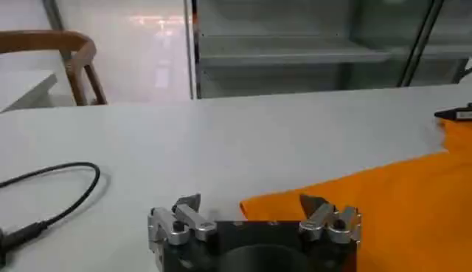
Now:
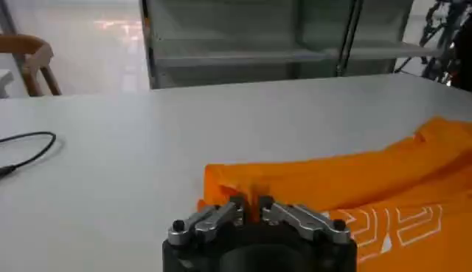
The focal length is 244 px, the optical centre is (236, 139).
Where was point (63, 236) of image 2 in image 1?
out of view
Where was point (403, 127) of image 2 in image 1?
out of view
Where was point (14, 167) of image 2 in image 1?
[46, 224]
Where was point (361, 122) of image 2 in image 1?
out of view
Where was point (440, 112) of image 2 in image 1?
out of view
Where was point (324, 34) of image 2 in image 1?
[389, 30]
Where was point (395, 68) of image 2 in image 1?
[466, 68]
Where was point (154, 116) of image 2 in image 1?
[218, 139]
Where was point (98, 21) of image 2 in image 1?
[140, 16]
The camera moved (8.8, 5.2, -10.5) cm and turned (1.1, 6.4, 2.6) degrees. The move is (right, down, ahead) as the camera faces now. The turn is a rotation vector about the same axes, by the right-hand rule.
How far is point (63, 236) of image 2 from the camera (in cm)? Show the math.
Match in image 1: out of view, so can't triangulate
Depth by eye ≈ 22.7 cm
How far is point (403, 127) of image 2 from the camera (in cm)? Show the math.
Match in image 1: out of view, so can't triangulate
Depth by eye ≈ 46.4 cm
